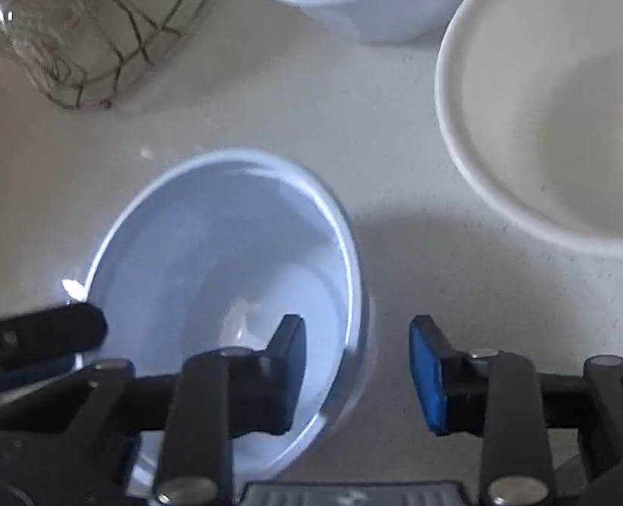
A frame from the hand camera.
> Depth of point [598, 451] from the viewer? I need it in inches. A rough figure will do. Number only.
3
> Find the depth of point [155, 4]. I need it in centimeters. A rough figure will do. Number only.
34
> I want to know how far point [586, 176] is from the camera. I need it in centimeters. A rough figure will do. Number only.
18
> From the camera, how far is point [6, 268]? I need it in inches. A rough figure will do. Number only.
13
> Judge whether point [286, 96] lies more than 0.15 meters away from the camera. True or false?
True.
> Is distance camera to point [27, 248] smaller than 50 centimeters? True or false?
True.
